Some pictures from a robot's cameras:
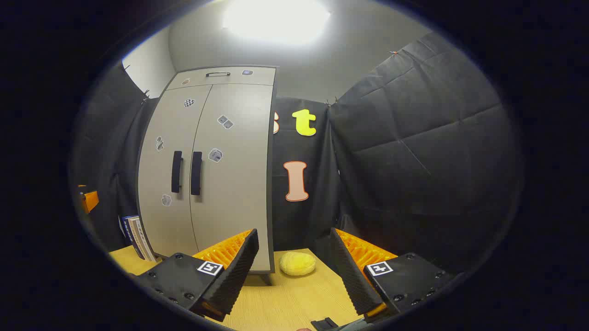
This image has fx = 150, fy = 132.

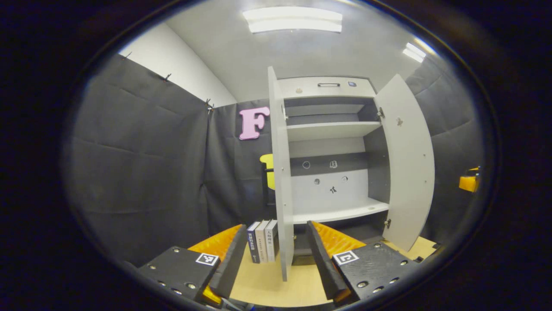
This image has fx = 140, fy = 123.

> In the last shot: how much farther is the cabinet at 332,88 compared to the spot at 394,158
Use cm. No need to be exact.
11 cm
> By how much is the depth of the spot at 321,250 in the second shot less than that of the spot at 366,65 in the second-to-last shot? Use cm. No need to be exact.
104 cm
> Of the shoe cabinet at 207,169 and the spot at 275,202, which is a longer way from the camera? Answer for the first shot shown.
the spot at 275,202
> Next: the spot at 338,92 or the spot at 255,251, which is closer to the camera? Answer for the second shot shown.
the spot at 255,251
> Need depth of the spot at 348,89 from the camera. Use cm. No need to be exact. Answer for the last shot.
53 cm
